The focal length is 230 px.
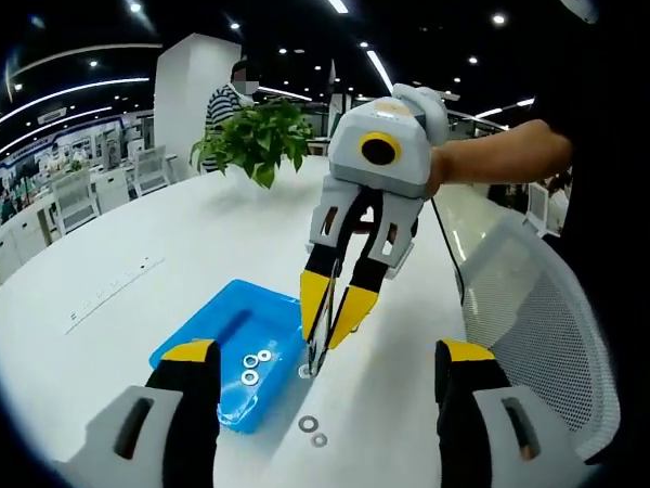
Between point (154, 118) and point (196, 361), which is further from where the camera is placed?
point (154, 118)

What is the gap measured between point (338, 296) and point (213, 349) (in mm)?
271

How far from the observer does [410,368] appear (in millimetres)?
235

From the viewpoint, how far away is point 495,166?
0.204 m

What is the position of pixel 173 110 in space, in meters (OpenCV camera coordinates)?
(-2.126, -1.865, 2.279)

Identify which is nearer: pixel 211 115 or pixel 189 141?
pixel 211 115

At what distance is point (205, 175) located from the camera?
1113 mm

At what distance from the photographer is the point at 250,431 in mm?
151

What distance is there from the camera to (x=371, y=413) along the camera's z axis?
186 mm

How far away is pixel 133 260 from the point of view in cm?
37.6

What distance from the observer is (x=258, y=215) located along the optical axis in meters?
0.624

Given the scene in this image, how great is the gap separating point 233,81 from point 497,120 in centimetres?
611.6

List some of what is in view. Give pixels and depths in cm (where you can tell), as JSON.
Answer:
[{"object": "blue container", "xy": [222, 319], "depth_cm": 26.5}, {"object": "mesh chair", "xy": [533, 317]}, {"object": "tweezers", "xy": [313, 347], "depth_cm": 14.9}]

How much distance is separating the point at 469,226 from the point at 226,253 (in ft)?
9.645

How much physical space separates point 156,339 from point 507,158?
0.504 meters

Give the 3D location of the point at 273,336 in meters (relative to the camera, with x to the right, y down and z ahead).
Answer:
(-0.066, 0.119, 0.271)

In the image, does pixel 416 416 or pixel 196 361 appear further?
pixel 416 416

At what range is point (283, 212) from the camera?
0.655 m
